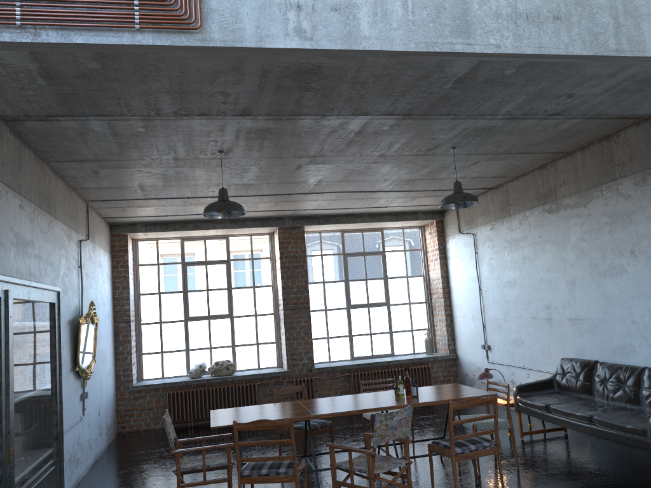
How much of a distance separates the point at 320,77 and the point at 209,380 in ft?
27.4

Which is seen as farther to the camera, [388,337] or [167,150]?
[388,337]

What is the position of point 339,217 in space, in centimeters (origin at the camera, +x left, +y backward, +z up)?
(-30, -1169, 55)

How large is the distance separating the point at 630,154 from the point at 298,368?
706 cm

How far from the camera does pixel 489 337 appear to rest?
34.3 feet

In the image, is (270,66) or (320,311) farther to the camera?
(320,311)

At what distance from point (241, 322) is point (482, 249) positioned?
513 centimetres

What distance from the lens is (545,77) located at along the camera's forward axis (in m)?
3.87

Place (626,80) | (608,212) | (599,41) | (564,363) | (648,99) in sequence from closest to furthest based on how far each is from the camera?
(599,41), (626,80), (648,99), (608,212), (564,363)

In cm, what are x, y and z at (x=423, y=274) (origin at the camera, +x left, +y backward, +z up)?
(-223, -1280, -70)

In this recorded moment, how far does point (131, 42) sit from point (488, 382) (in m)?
5.77

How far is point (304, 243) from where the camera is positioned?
1157 centimetres

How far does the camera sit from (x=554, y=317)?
848 cm

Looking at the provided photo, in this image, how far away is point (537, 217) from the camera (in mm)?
8774

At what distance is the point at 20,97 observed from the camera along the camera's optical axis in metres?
3.54

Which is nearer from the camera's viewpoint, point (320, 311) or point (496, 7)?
point (496, 7)

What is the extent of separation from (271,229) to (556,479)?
7325mm

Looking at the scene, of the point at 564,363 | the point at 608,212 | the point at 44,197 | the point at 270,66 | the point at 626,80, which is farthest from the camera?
the point at 564,363

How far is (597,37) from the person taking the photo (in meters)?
3.59

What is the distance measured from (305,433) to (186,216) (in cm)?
545

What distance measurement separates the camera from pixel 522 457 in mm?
6833

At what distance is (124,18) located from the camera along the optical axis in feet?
9.74

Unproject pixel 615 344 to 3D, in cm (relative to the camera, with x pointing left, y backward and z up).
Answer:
(-372, -723, -128)
